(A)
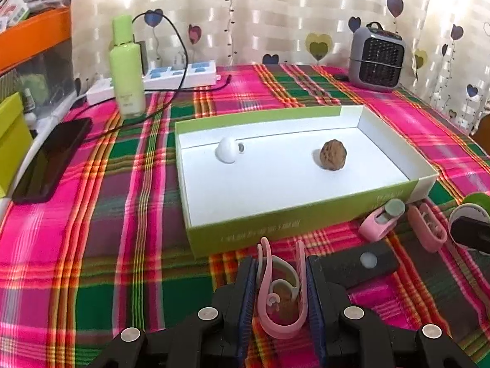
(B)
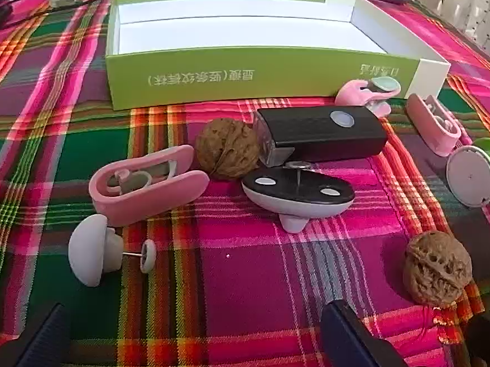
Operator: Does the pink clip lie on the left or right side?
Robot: Left
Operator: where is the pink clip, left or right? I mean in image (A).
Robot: Right
